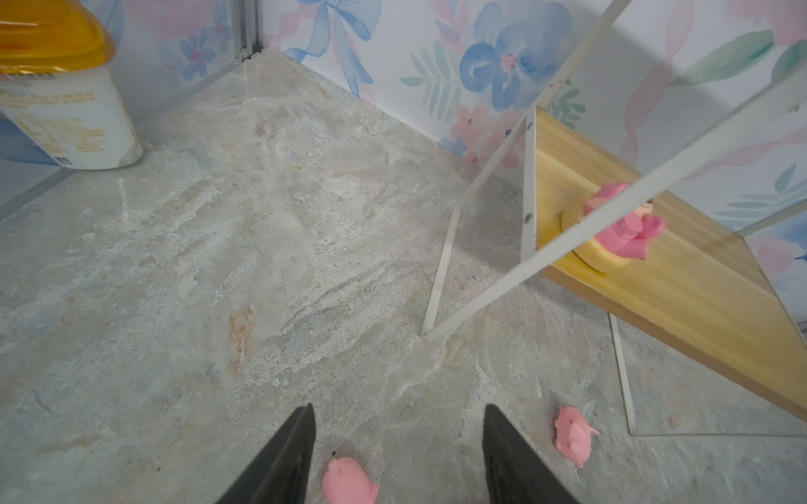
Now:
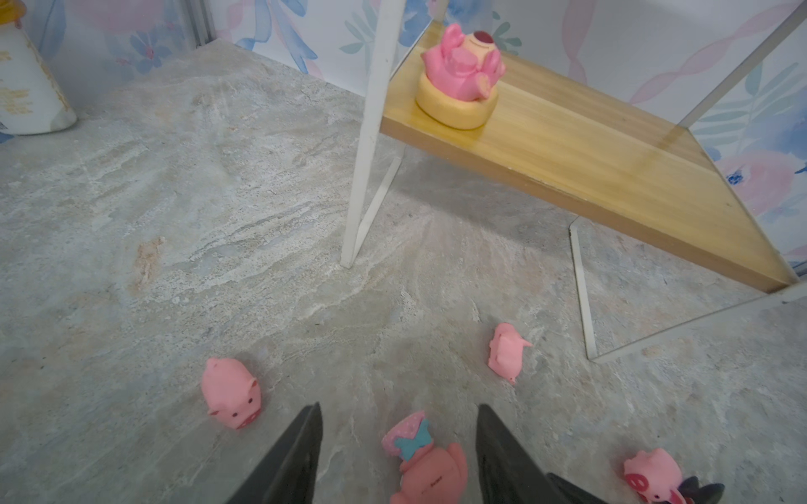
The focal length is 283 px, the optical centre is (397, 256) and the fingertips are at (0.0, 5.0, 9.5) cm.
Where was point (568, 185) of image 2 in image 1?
[691, 335]
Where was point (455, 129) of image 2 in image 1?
[601, 273]
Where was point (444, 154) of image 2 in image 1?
[592, 299]
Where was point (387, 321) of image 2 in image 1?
[467, 400]
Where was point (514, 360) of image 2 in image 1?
[584, 448]
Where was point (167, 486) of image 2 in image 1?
out of view
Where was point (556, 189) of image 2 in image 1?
[685, 342]
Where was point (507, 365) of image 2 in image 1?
[579, 452]
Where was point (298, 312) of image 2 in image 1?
[389, 392]
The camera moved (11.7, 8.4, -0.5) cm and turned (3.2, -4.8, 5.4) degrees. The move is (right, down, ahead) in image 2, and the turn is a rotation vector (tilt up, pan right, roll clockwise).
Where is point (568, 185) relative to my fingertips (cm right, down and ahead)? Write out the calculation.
Same point in image 1: (691, 335)
Lens distortion: small
With the camera's turn undone = (691, 335) rotated by (-3.2, 4.8, -5.4) degrees = (759, 329)
Shift in x = 759 - 568 = 191 px
Pixels from centre = 759 - 397 = 362 px
Depth = (focal length * move right - pixels from centre * move ahead) / shift = (283 * 11.7 - 362 * (-0.5)) / 191 = (3311.1 - (-181)) / 191 = 3492.1 / 191 = 18.3 cm
Right of the camera ≈ 11.1 cm
Down from the camera ≈ -4.3 cm
From the fingertips = (right, down, depth) - fingertips = (11.1, -4.3, 18.3) - (0.0, 5.0, 9.5) = (11.1, -9.3, 8.8) cm
If I closed now, would that point be between the fingertips? no
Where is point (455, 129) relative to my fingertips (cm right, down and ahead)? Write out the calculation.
Same point in image 1: (601, 273)
Lens distortion: small
With the camera's turn undone = (601, 273) rotated by (-3.2, 4.8, -5.4) degrees = (642, 269)
Shift in x = 642 - 455 = 187 px
Pixels from centre = 642 - 397 = 245 px
Depth = (focal length * move right - pixels from centre * move ahead) / shift = (283 * 11.7 - 245 * (-0.5)) / 187 = (3311.1 - (-122.5)) / 187 = 3433.6 / 187 = 18.4 cm
Right of the camera ≈ 3.7 cm
Down from the camera ≈ -7.7 cm
From the fingertips = (right, down, depth) - fingertips = (3.7, -7.7, 18.4) - (0.0, 5.0, 9.5) = (3.7, -12.7, 8.9) cm
If I closed now, would that point be between the fingertips? no
